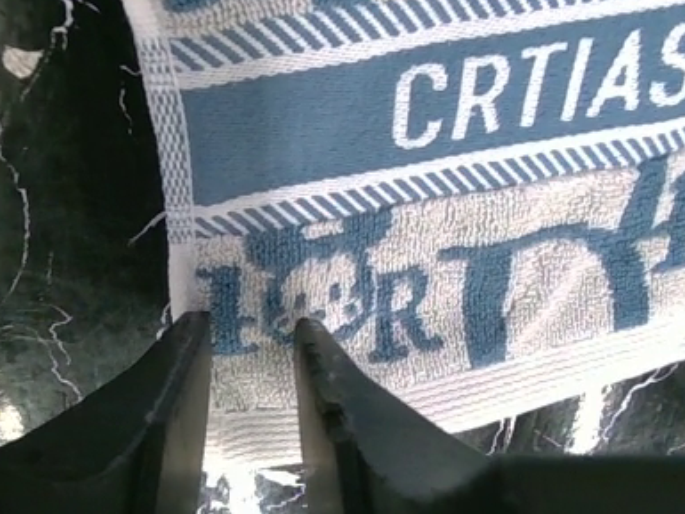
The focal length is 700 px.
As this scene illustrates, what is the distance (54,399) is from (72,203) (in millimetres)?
50

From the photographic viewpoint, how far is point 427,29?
12.4 cm

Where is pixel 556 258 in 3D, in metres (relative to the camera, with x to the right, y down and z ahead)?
(0.048, 0.000, 0.165)

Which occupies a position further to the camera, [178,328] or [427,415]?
[427,415]

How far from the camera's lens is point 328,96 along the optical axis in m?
0.125

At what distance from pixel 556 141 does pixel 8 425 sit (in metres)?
0.135

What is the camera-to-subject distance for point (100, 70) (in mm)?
119

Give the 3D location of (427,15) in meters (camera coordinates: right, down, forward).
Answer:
(0.015, -0.042, 0.122)

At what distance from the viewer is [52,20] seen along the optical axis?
0.112 m

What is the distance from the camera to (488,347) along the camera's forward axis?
0.171 metres

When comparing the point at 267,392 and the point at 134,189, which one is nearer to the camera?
the point at 134,189

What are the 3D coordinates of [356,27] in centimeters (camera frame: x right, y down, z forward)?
(0.2, -3.9, 11.9)

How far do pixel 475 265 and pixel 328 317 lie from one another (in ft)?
0.116

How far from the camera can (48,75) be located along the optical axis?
0.381 ft

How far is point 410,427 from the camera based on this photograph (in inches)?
3.40

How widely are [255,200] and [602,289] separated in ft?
0.297

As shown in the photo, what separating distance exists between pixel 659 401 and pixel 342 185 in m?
0.144

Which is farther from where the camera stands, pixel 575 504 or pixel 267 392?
pixel 267 392

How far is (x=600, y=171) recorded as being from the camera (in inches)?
6.17

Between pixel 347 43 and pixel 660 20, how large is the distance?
6.4 centimetres

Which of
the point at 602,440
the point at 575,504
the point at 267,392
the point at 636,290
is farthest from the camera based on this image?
the point at 602,440

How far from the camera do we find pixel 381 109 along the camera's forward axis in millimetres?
130

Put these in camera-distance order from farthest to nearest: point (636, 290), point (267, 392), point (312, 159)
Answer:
point (636, 290) → point (267, 392) → point (312, 159)
